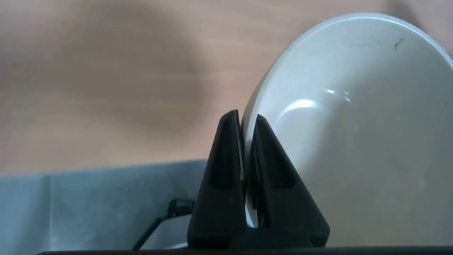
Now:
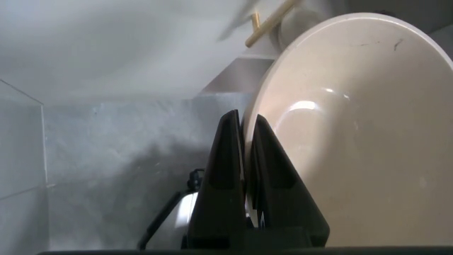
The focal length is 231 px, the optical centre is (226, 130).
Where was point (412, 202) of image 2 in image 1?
out of view
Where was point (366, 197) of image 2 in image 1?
out of view
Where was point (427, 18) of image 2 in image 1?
hidden
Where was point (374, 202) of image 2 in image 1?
out of view
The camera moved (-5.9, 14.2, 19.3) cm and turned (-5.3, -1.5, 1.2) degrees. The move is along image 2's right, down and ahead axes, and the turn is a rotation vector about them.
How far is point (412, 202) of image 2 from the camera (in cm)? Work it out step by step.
Match in image 1: out of view, so can't triangulate
Depth by eye ≈ 14.0 cm
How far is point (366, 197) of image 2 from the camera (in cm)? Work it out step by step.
Match in image 1: out of view, so can't triangulate
Depth by eye ≈ 15.6 cm
